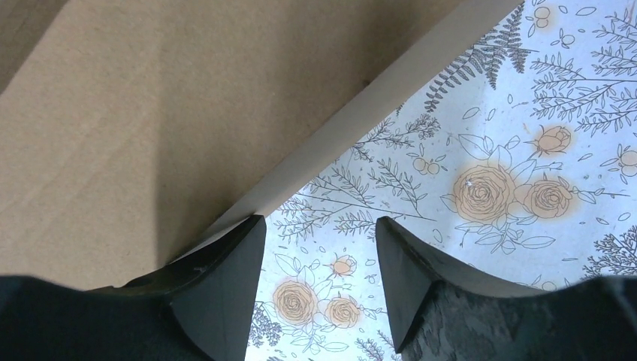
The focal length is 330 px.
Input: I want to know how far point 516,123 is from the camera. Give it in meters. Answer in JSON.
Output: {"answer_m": 0.221}
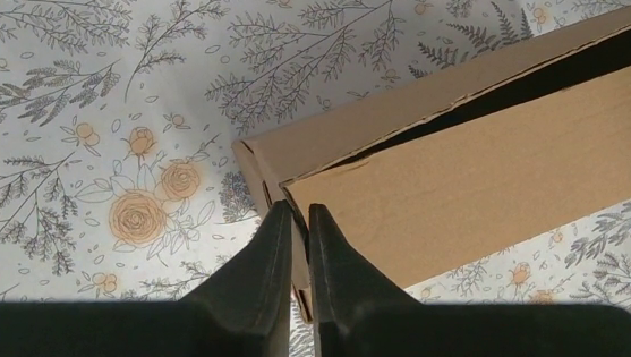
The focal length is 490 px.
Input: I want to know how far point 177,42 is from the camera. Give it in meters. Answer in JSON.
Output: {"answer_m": 0.339}
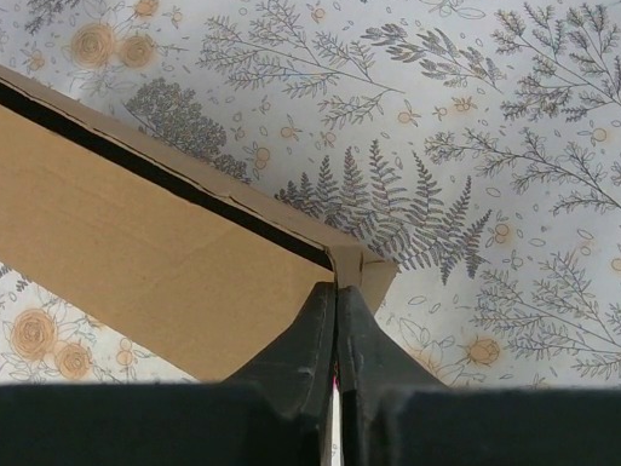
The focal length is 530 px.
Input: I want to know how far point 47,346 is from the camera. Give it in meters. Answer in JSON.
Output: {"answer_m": 0.415}
